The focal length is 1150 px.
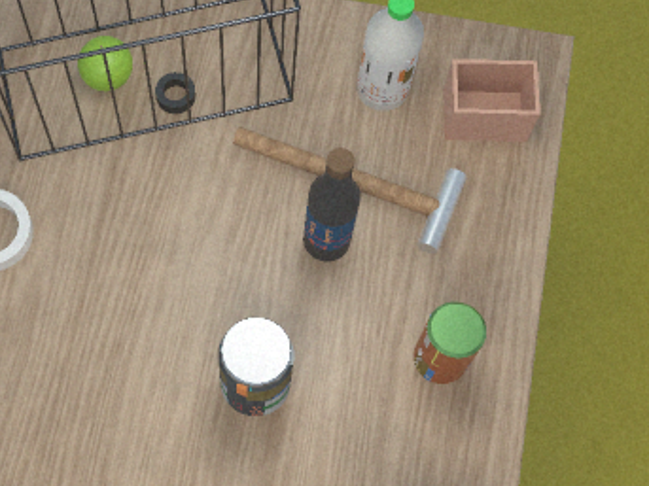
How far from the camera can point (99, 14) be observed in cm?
157.1

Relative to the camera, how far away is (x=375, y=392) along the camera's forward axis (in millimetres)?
1398

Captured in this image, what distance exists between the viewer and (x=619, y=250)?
8.170 feet

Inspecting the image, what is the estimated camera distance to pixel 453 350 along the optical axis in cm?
129.6

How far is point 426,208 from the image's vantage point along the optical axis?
1468 millimetres

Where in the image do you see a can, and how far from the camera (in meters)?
(449, 343), 1.299 meters

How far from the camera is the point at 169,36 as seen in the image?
1.31 meters

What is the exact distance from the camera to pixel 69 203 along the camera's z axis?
1464 mm

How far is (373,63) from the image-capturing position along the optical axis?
1444 millimetres
